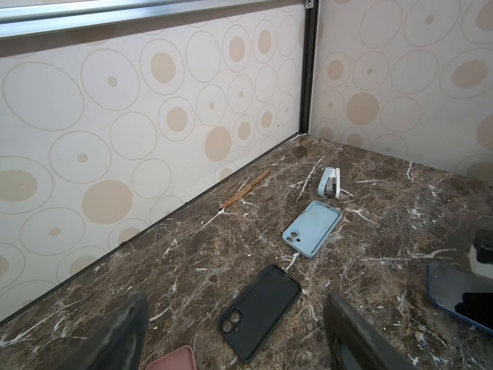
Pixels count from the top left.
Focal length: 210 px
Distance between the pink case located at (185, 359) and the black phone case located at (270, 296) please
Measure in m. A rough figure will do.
0.16 m
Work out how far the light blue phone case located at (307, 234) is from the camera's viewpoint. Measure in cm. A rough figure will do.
46 cm
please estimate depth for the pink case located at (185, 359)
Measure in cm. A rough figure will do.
31 cm
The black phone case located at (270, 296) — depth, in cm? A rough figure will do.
37 cm
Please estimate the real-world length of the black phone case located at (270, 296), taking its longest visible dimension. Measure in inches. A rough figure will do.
6 in
